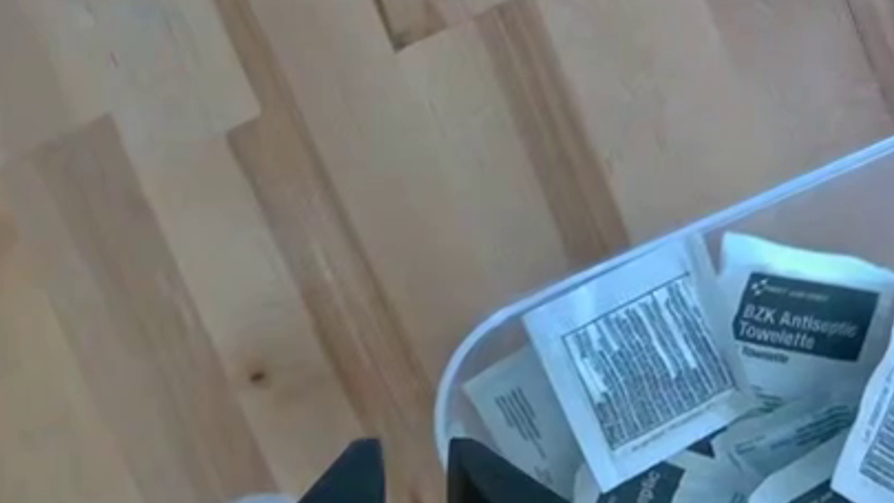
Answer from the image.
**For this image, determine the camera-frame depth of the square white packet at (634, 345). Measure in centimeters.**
19.9 centimeters.

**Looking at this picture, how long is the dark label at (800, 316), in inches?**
1.4 inches.

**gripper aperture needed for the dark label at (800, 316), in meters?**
0.019 meters.

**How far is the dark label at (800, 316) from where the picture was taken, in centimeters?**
20.0 centimeters.

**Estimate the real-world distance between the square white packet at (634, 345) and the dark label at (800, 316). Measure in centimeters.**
4.8 centimeters.

